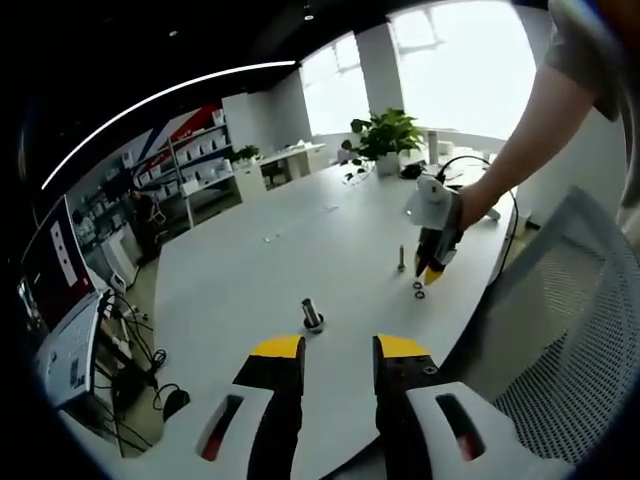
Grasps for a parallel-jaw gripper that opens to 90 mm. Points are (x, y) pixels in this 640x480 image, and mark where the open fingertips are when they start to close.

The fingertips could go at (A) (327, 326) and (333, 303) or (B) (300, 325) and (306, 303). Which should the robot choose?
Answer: B

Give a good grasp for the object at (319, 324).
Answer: [[299, 319], [323, 310]]

